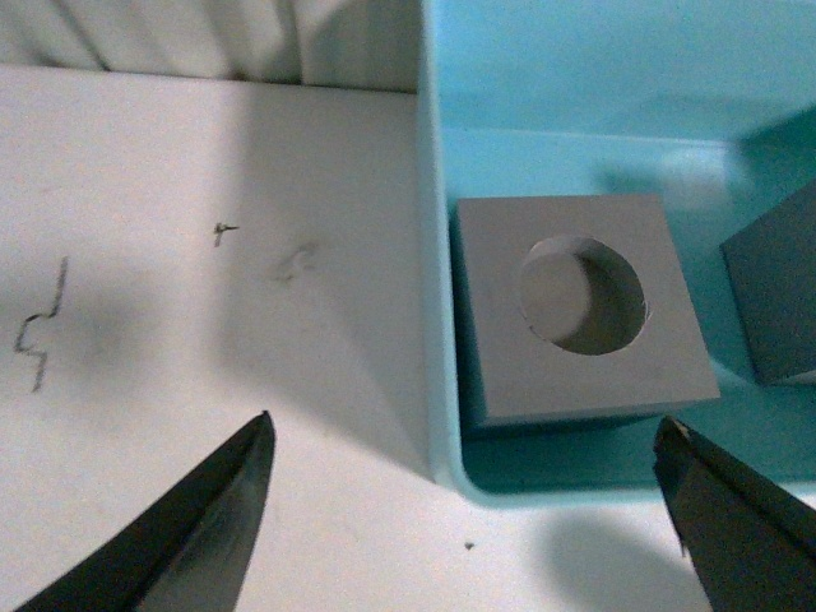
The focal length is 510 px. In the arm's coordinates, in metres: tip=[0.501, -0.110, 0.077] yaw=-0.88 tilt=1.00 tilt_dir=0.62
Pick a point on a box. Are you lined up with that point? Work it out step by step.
Box: pixel (772, 255)
Going straight down, the gripper lands at: (383, 507)
Offset right in the picture: about 0.200 m
Offset up in the picture: about 0.125 m
Picture right, in the arm's axes = (cos(yaw), sin(yaw)) = (cos(-0.88), sin(-0.88)) = (0.637, -0.771)
Picture up, in the arm's axes = (-sin(yaw), cos(yaw)) = (0.771, 0.637)
Move = offset right * picture right + offset up * picture up = 0.200 * (0.637, -0.771) + 0.125 * (0.771, 0.637) = (0.224, -0.075) m
Goal = tip + move = (0.501, -0.110) + (0.224, -0.075) = (0.725, -0.185) m
Distance to move = sqrt(0.224^2 + (-0.075)^2) = 0.236 m
Lined up (within 0.02 m)? 0.236 >= 0.02, so no
